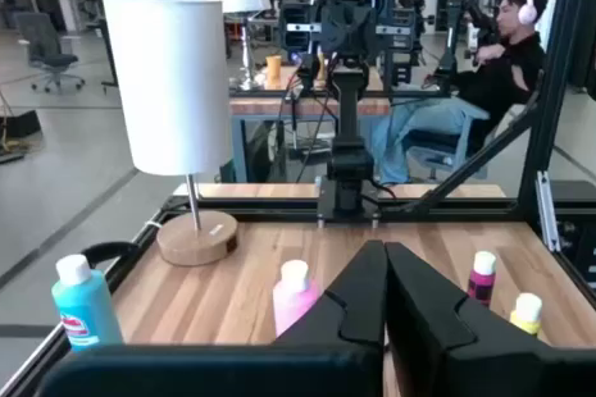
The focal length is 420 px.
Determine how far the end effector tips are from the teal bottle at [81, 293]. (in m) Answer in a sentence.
The straight-line distance between the gripper tips and the teal bottle at [81, 293] is 0.439 m.

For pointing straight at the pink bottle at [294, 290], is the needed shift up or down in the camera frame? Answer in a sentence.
To point right at the pink bottle at [294, 290], the image-frame shift for the gripper is down.

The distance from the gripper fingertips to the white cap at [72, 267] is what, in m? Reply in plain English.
Distance from the fingertips to the white cap at [72, 267]: 0.437 m.

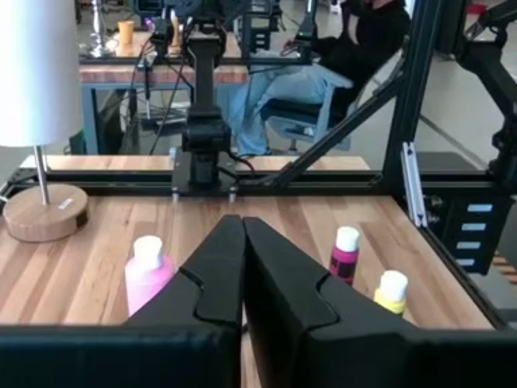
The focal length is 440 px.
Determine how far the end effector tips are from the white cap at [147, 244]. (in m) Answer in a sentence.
The straight-line distance between the gripper tips and the white cap at [147, 244] is 0.324 m.

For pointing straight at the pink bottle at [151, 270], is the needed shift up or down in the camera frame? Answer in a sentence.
To point right at the pink bottle at [151, 270], the image-frame shift for the gripper is down.

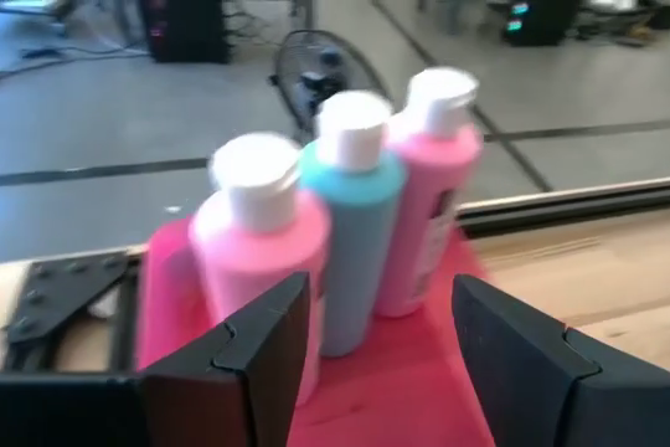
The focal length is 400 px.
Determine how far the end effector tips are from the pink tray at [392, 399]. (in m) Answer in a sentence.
The straight-line distance between the gripper tips and the pink tray is 0.157 m.

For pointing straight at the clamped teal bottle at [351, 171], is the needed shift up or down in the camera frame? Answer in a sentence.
To point right at the clamped teal bottle, the image-frame shift for the gripper is up.

